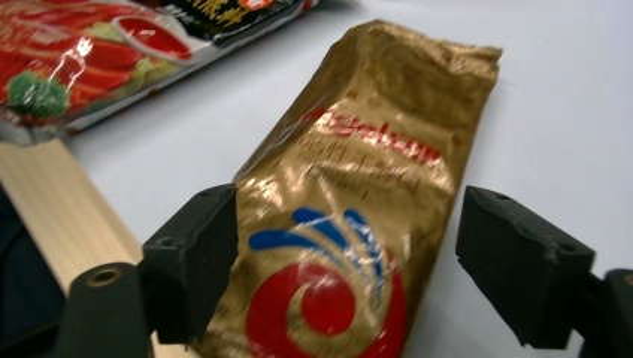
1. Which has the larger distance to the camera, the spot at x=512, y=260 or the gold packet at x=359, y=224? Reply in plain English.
It would be the gold packet at x=359, y=224.
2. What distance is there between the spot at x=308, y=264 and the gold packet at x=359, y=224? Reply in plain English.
approx 0.023m
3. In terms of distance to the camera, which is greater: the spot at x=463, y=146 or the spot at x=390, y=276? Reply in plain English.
That's the spot at x=463, y=146.
